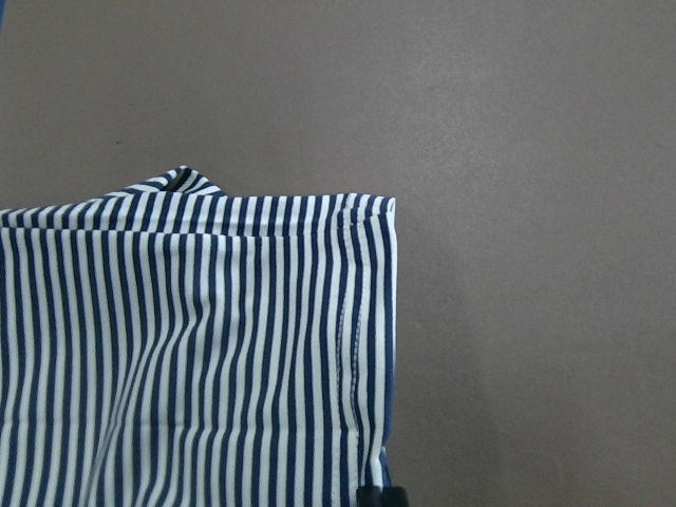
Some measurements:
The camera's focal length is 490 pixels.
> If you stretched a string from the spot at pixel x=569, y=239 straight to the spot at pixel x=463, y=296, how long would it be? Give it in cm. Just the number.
5.4
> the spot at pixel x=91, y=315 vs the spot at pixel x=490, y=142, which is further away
spot at pixel x=490, y=142
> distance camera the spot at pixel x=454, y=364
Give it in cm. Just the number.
19.7
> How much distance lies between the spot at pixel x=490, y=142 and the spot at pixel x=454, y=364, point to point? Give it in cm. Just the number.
10.4
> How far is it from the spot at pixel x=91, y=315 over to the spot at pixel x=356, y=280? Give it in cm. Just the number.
10.8
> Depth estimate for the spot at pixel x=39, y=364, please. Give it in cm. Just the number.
19.6
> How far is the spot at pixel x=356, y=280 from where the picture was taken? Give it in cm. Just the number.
19.2
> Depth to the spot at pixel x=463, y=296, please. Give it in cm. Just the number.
20.6
